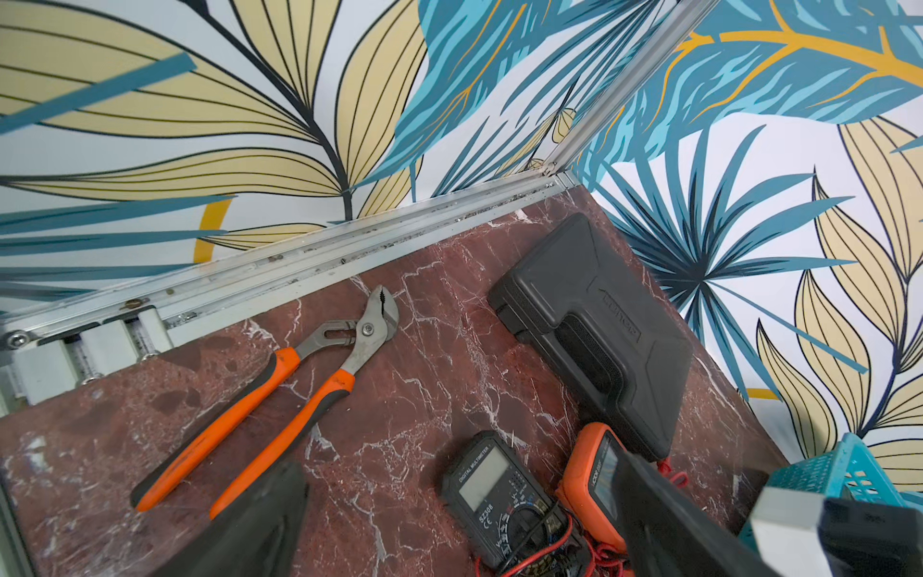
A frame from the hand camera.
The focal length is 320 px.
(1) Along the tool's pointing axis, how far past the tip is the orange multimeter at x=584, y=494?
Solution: 10.9cm
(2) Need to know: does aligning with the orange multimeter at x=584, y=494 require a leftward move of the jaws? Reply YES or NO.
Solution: NO
